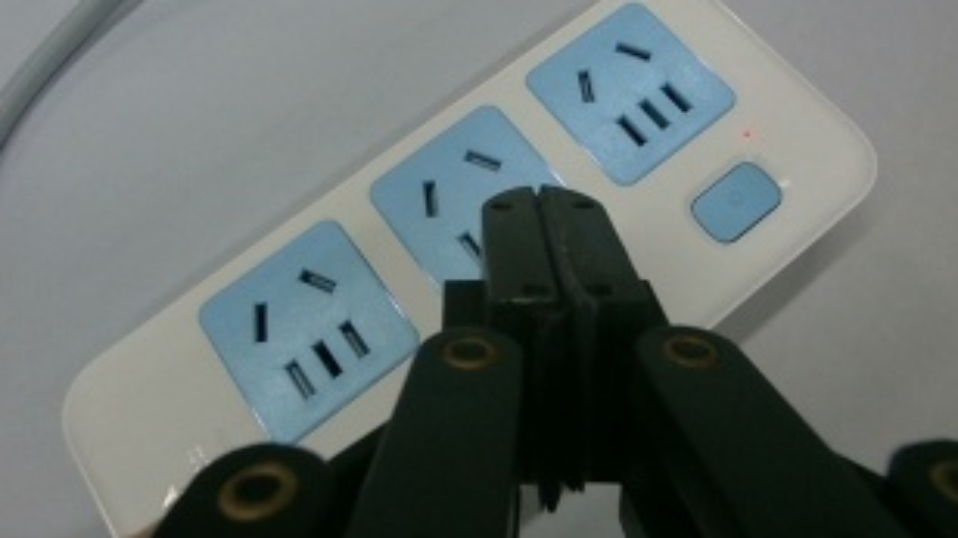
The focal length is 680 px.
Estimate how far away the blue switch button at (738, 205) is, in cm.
13.4
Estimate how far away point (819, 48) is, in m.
0.185
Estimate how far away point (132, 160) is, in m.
0.184
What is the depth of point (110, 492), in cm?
12.6
